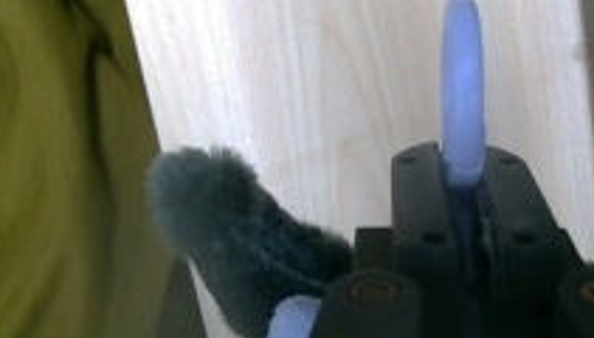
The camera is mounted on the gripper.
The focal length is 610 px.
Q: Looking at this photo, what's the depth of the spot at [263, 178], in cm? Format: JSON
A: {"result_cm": 23}
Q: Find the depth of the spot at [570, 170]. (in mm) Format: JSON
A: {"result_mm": 185}
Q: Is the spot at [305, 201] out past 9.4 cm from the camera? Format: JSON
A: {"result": true}
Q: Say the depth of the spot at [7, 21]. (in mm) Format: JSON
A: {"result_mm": 290}
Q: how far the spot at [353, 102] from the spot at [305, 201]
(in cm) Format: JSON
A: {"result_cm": 4}
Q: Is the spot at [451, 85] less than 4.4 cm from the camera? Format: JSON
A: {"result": false}
